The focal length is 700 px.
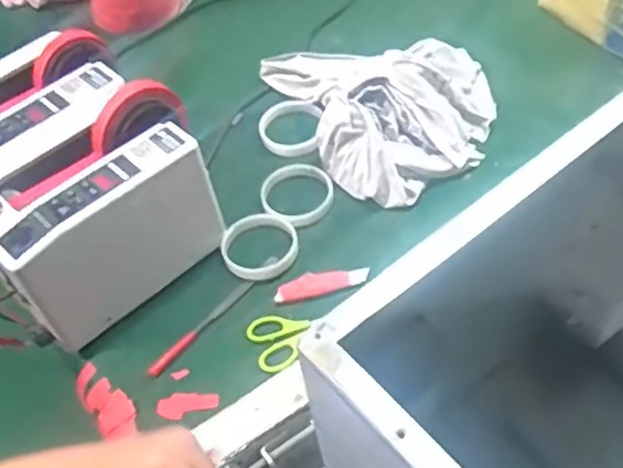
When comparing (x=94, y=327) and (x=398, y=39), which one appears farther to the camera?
(x=398, y=39)

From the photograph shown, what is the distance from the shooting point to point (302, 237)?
0.795 meters

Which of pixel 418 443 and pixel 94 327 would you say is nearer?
pixel 418 443

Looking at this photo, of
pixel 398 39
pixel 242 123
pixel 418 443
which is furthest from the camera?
pixel 398 39

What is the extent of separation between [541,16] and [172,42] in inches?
20.93

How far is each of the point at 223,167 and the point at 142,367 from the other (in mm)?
282

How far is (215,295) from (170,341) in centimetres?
6.8

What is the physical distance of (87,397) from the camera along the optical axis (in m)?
0.694

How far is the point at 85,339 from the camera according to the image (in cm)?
71.8

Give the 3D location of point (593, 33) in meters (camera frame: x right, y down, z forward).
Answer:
(0.388, -0.273, 0.963)

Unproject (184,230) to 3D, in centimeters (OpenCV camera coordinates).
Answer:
(-12.9, -0.2, 73.4)

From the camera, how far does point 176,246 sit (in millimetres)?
741

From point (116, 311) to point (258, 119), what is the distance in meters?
0.321

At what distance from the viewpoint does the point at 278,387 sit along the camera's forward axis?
66.5 centimetres

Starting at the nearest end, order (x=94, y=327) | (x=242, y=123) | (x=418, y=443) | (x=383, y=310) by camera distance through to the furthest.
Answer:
1. (x=418, y=443)
2. (x=383, y=310)
3. (x=94, y=327)
4. (x=242, y=123)

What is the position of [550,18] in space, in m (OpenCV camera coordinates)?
(0.342, -0.305, 1.007)

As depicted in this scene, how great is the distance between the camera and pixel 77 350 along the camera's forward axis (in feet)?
2.360

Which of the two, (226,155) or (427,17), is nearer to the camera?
(226,155)

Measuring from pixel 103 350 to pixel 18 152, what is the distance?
21.0 centimetres

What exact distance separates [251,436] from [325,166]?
13.30 inches

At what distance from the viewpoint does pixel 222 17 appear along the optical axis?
1078 millimetres

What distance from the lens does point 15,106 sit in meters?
0.759

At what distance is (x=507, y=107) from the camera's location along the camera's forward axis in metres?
0.897
